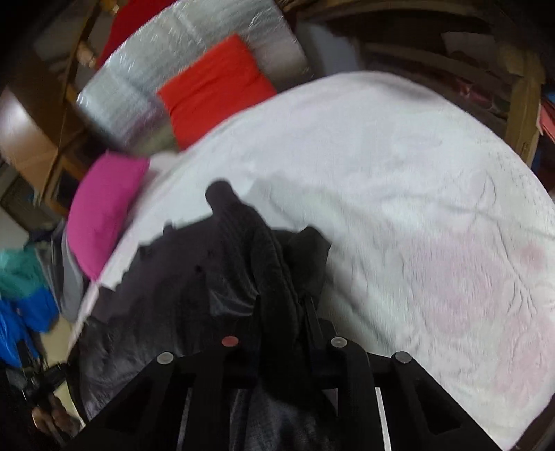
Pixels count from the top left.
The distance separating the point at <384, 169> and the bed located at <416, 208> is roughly 0.060 m.
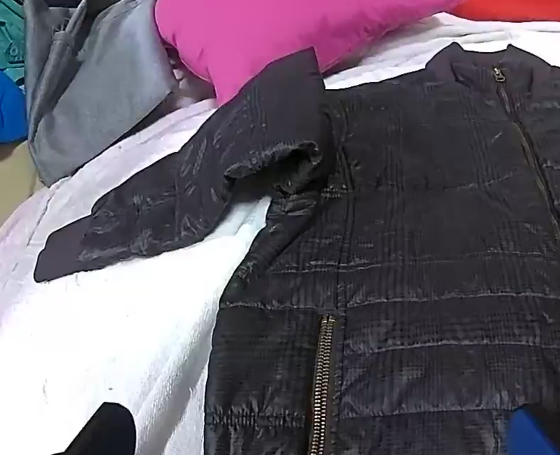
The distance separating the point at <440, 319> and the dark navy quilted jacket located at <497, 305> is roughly 0.035 m.
